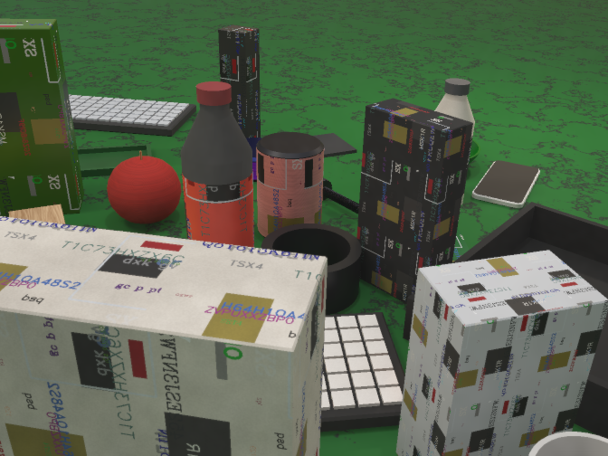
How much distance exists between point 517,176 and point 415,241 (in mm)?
372

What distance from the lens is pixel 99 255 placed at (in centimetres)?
26.4

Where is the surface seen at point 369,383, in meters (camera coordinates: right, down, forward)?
(0.051, 0.121, 0.496)

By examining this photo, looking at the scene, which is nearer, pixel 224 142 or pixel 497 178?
pixel 224 142

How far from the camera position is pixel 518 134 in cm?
106.9

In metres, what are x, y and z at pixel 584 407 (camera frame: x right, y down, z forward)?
(0.213, 0.136, 0.470)

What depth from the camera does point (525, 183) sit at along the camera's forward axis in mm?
866

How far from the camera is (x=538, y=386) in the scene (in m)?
0.372

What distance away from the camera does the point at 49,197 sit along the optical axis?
2.496ft

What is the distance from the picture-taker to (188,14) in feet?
6.320

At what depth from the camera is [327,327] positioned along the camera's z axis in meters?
0.559

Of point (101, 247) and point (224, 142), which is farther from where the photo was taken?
point (224, 142)

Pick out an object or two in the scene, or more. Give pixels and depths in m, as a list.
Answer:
- box (497, 355): 0.349 m
- bottle (217, 172): 0.567 m
- phone (507, 184): 0.862 m

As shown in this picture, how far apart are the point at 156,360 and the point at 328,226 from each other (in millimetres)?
440

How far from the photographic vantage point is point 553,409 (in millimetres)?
386

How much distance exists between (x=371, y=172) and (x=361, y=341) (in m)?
0.160

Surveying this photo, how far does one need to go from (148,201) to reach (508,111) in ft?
2.462
